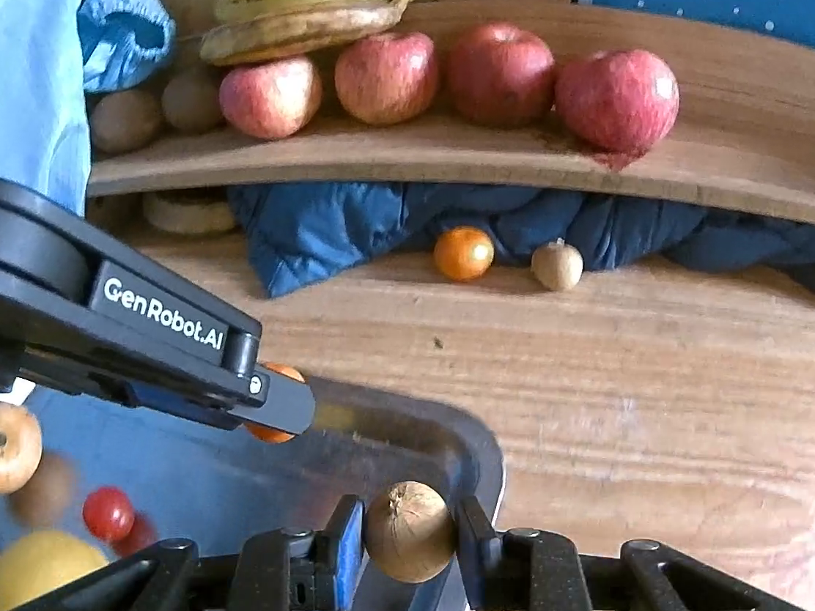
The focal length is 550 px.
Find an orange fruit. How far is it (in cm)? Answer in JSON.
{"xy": [466, 251], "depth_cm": 29.3}
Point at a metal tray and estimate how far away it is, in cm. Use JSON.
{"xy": [213, 486], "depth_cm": 22.9}
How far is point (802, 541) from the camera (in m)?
0.177
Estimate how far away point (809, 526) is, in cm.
18.1
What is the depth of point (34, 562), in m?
0.152
